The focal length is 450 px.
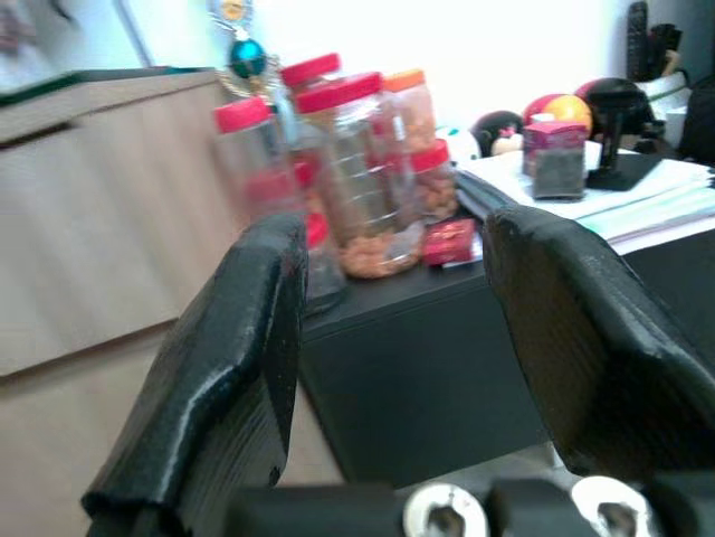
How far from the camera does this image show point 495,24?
841 millimetres

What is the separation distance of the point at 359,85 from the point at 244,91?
0.349m

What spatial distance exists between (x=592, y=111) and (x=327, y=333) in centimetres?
65.6

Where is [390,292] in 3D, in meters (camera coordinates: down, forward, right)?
(0.039, 0.595, 0.050)

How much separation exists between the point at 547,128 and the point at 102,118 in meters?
0.552

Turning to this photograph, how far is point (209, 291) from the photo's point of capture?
64 mm

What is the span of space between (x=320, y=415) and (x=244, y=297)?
58.9 cm

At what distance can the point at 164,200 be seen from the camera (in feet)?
1.128

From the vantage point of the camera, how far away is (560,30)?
0.859m

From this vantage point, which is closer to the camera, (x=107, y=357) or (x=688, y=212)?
(x=107, y=357)

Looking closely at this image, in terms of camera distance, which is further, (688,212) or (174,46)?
(174,46)

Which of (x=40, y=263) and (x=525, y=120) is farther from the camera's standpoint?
(x=525, y=120)

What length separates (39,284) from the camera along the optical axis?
0.322 m

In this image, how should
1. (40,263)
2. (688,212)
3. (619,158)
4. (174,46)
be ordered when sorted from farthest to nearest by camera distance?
1. (174,46)
2. (619,158)
3. (688,212)
4. (40,263)

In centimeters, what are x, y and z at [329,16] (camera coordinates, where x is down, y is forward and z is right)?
(-43.4, 79.7, -4.0)

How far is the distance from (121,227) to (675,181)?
0.595 meters

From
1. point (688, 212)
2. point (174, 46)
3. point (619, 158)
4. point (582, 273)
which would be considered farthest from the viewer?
point (174, 46)

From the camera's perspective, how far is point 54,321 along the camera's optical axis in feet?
1.104

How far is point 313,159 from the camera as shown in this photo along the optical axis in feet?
1.925

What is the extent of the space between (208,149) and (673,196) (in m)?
0.539

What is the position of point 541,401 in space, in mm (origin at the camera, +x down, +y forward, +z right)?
(23, 75, 32)

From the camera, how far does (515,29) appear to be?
2.787ft

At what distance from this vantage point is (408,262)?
2.074ft
